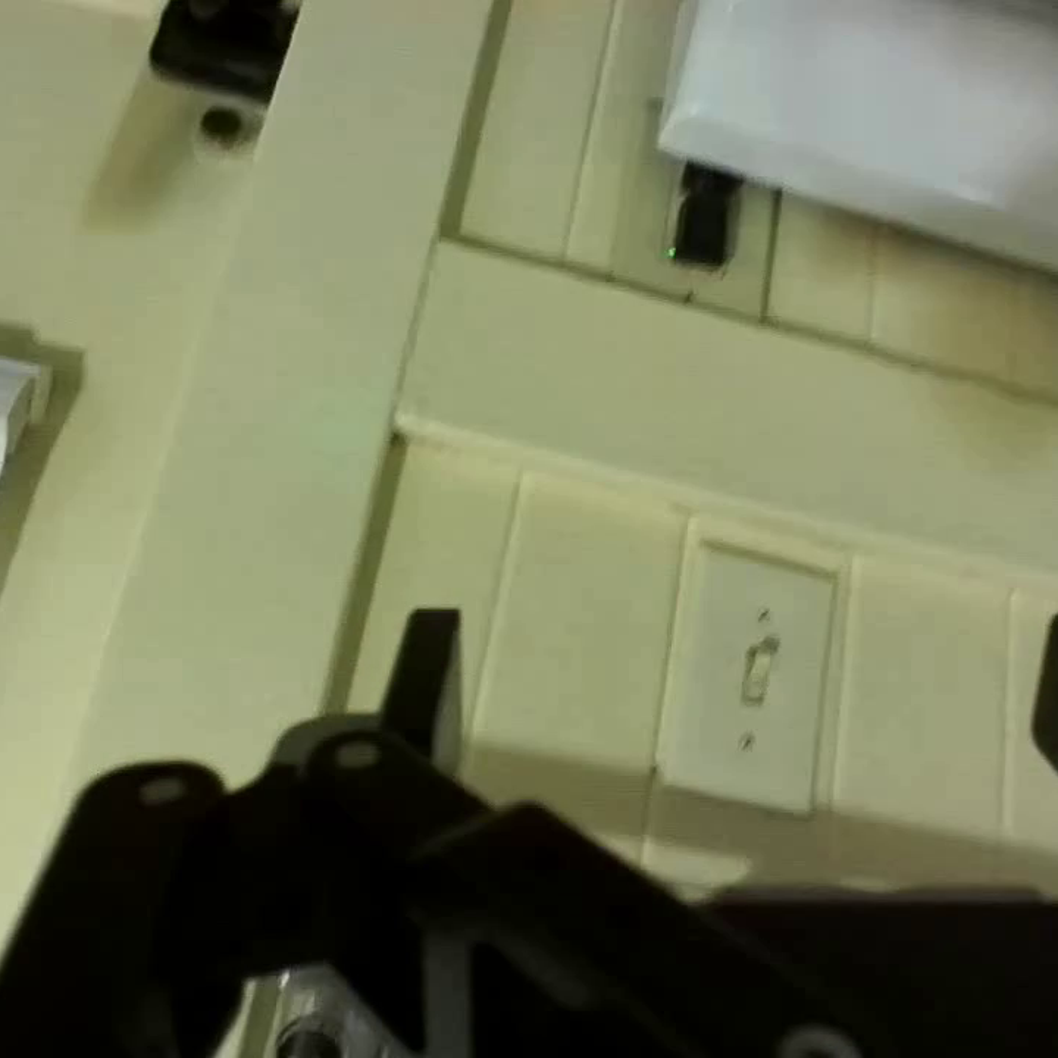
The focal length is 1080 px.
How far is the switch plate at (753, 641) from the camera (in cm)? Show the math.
Actual size: about 12.0 cm
Edge pixels: (732, 799), (767, 548)
Size in the image = sqrt((767 - 732)^2 + (799 - 548)^2) = 253 px
Depth = focal length * actual size / size in the image = 1080 * 12.0 / 253 = 51.2 cm
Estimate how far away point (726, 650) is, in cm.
49.6
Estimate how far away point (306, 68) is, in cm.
59.4
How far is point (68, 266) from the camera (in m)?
0.656
